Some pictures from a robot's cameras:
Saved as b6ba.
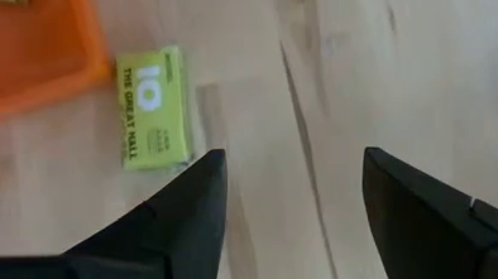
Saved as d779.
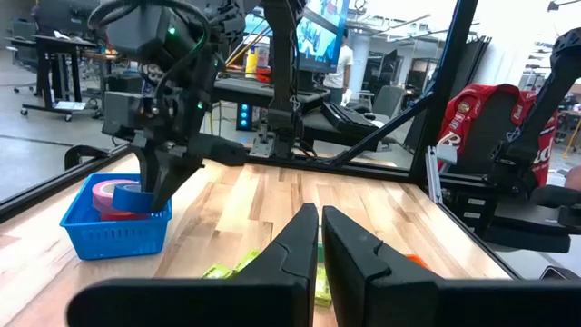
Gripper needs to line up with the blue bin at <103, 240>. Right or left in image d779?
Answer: Left
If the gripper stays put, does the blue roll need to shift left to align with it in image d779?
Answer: No
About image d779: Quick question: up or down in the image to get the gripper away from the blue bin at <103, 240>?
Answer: Up
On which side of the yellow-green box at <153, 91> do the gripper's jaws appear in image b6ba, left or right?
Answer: Right
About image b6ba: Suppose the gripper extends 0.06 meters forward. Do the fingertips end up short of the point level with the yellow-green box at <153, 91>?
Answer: Yes
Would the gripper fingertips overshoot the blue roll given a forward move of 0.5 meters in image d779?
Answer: Yes
